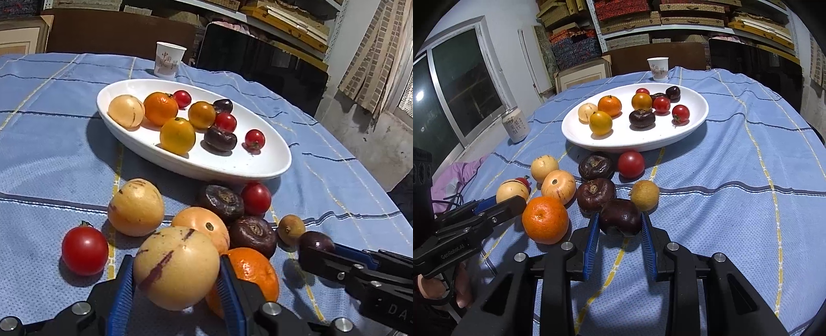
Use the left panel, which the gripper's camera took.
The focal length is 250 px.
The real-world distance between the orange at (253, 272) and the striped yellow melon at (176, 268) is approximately 5.8 cm.
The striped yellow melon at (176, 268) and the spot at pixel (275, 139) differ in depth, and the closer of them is the striped yellow melon at (176, 268).
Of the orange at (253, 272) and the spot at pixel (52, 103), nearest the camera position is the orange at (253, 272).
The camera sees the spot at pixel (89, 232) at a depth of 12.9 cm.
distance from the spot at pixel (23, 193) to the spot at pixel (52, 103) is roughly 20.1 cm
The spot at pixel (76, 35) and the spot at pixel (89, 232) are 139.2 cm apart.
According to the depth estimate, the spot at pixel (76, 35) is 109.3 cm from the camera.
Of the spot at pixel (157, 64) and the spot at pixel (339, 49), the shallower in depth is the spot at pixel (157, 64).
